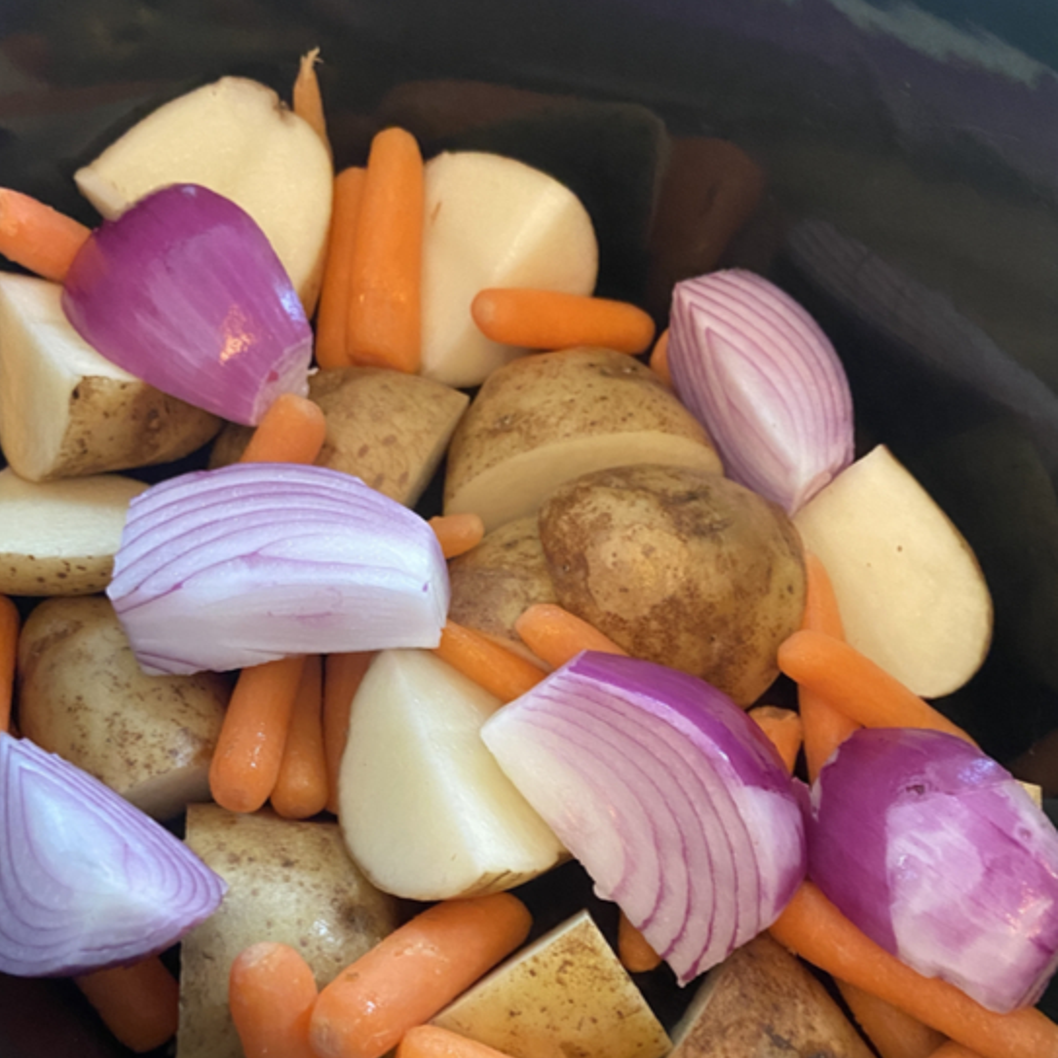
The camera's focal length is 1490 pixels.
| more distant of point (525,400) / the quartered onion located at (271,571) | Point (525,400) |
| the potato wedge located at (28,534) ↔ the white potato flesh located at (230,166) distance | 10.1 cm |
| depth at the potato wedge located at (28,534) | 32.4 cm |
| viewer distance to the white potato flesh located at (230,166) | 34.9 cm |
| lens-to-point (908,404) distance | 36.2 cm |
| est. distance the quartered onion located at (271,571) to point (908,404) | 16.4 cm |
